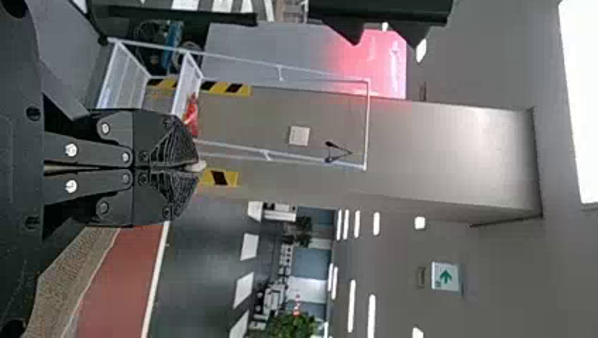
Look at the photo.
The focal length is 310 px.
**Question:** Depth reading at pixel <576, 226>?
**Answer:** 5.3 ft

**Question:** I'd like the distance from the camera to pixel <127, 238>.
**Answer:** 7.2 ft

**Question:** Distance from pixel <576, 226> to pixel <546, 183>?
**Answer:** 1.0 ft

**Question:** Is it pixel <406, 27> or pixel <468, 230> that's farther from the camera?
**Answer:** pixel <468, 230>

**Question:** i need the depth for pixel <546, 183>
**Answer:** 6.0 ft

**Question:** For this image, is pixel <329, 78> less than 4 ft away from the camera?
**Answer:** no

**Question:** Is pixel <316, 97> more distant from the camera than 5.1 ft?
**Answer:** yes

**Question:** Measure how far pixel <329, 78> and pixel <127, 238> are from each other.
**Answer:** 5.9 ft

